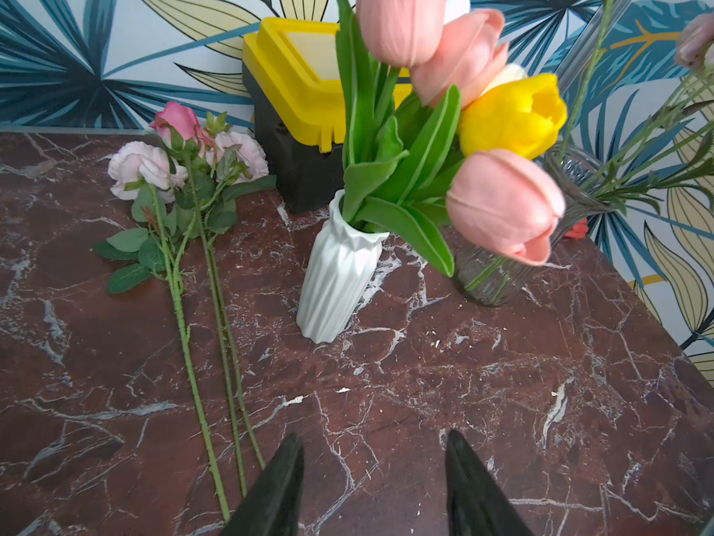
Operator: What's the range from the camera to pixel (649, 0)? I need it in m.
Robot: approx. 0.583 m
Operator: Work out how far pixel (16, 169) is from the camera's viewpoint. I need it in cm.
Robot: approx. 39.3 cm
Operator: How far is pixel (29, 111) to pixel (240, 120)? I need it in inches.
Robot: approx. 10.3 in
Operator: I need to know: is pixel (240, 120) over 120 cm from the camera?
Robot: nope
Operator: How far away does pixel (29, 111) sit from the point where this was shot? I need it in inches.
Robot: approx. 17.2 in
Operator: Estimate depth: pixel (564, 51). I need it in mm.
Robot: approx. 692 mm
